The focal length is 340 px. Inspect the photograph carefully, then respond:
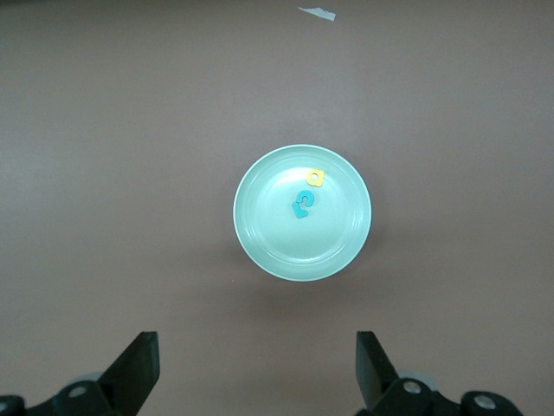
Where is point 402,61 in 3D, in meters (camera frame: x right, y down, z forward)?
(0.175, -0.214, 0.475)

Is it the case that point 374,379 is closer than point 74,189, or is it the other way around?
point 374,379

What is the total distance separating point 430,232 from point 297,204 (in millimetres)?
202

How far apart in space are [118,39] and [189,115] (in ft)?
0.52

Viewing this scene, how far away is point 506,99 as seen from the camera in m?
0.47

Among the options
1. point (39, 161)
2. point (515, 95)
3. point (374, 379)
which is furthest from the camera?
point (39, 161)

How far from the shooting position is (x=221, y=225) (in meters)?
0.52

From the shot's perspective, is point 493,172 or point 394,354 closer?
point 493,172

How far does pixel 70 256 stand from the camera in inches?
21.22

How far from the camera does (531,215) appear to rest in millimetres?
483

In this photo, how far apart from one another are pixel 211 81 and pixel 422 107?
310mm

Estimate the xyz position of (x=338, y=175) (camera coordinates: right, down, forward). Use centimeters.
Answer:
(8.5, -5.3, 48.7)

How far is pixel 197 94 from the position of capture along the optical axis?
500mm

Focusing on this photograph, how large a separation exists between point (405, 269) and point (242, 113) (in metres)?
0.34

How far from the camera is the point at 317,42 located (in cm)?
48.1

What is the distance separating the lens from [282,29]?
1.586ft

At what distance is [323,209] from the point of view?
49.8 cm

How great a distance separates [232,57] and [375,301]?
42.2 centimetres

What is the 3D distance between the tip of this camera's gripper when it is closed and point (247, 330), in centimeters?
38.8

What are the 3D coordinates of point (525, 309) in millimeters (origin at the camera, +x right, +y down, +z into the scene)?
(366, 146, 496)

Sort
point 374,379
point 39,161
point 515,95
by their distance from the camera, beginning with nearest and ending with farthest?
1. point 374,379
2. point 515,95
3. point 39,161

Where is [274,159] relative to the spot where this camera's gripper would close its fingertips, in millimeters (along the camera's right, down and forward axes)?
(3, -137, 322)

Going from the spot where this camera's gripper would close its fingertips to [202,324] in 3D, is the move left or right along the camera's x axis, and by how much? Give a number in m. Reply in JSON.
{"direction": "left", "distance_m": 0.112}

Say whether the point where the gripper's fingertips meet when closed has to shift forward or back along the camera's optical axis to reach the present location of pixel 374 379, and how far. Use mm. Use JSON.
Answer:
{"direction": "back", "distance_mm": 44}

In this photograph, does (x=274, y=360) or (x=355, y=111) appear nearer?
(x=355, y=111)

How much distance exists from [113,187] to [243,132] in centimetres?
22.2

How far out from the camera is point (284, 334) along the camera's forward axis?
526 millimetres
